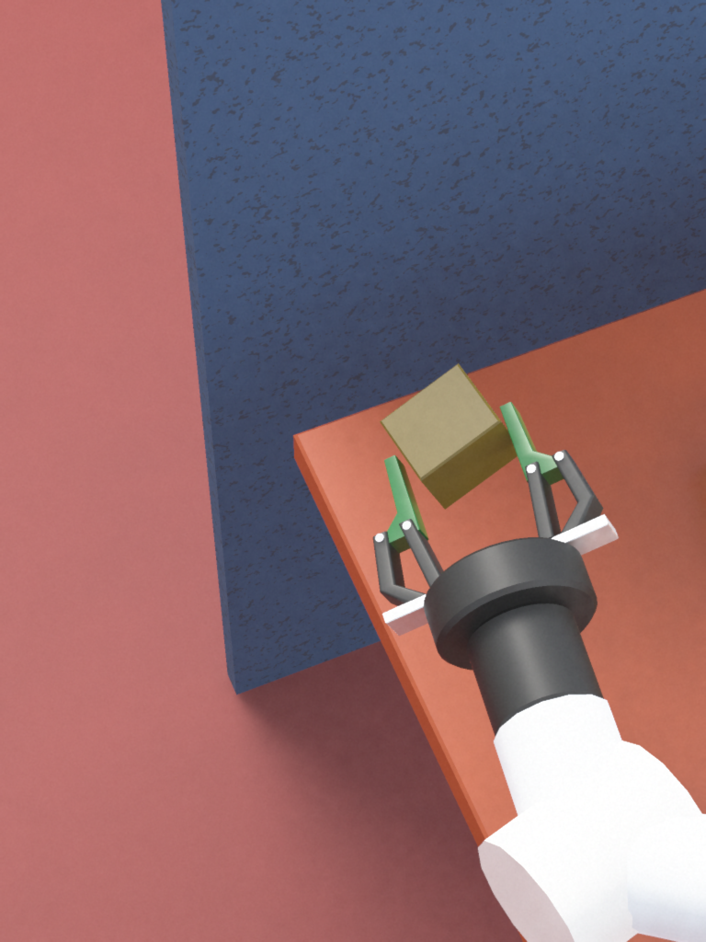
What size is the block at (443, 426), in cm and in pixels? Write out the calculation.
Real size ≈ 5.5 cm
Opposite edges: (418, 392), (483, 481)
Size in pixels = sqrt((483 - 418)^2 + (481 - 392)^2) = 110 px
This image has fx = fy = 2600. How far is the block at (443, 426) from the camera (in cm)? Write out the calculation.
Depth = focal length * real size / size in pixels = 2600 * 5.5 / 110 = 130.0 cm
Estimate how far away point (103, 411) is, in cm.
224.7
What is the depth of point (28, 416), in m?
2.25
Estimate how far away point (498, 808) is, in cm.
140.8
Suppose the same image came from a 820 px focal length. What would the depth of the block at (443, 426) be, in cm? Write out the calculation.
Depth = focal length * real size / size in pixels = 820 * 5.5 / 110 = 41.0 cm
